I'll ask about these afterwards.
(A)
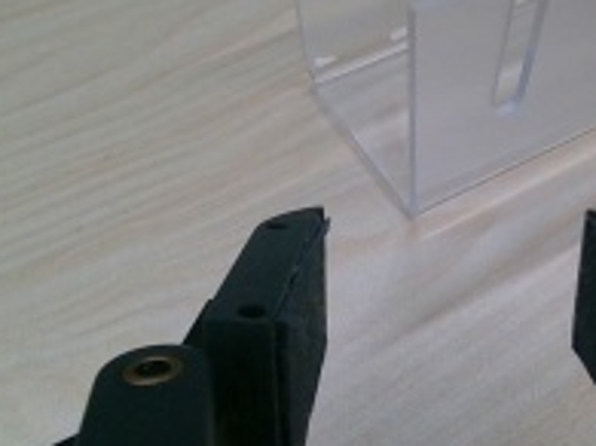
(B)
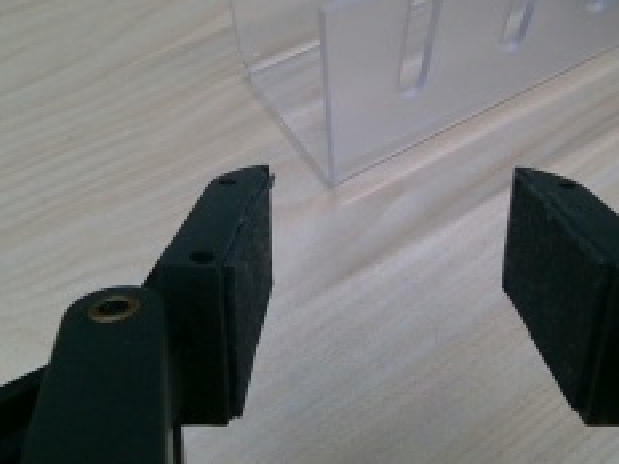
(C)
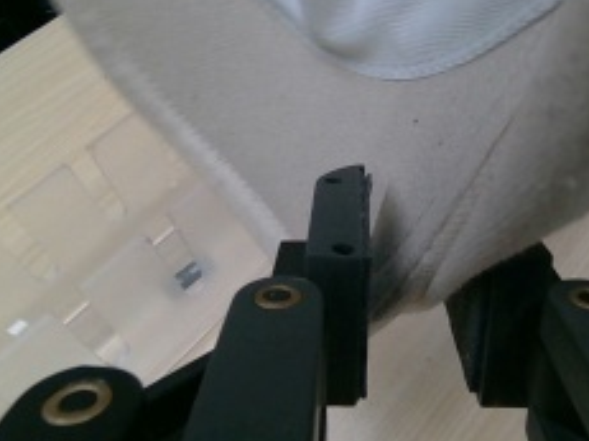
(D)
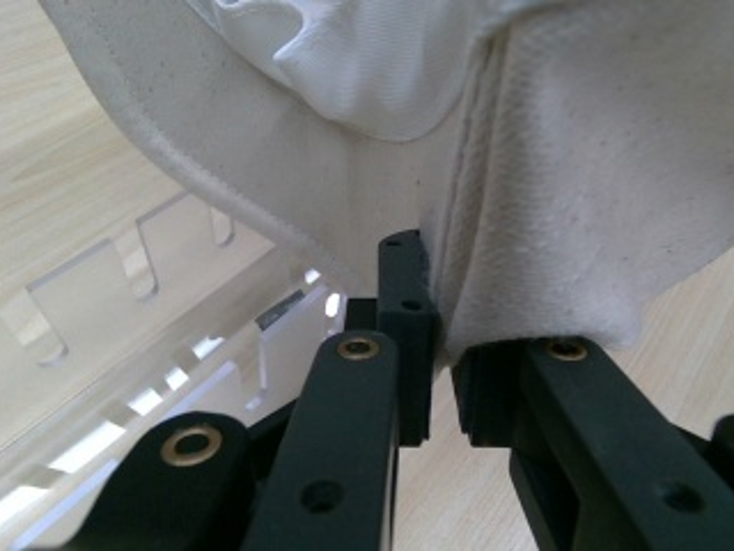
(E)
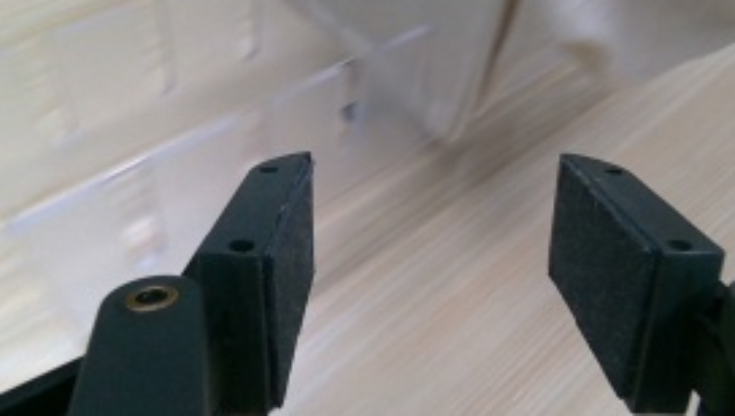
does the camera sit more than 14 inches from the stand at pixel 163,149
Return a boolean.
False
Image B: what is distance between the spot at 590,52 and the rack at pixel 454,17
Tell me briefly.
Straight line: 3.3 inches.
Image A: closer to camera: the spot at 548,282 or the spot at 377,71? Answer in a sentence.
The spot at 548,282 is nearer.
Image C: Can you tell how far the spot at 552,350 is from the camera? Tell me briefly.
Maybe 2.8 inches.
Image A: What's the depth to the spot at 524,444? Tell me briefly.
Looks like 5.6 inches.
